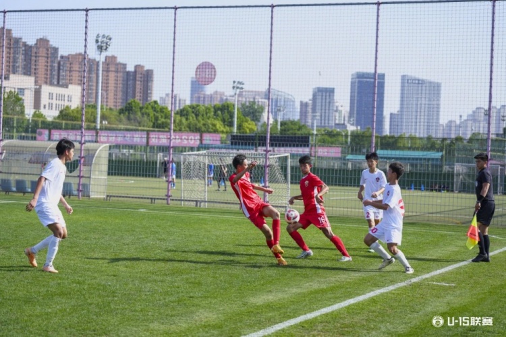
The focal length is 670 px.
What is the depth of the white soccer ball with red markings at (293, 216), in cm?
1243.8
